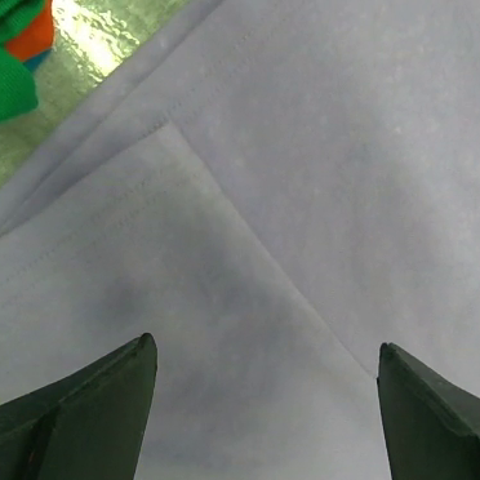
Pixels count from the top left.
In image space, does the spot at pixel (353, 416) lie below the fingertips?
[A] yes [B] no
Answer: A
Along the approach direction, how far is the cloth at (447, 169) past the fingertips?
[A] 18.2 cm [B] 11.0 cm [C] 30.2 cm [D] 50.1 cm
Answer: B
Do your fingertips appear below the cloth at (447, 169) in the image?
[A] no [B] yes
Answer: B
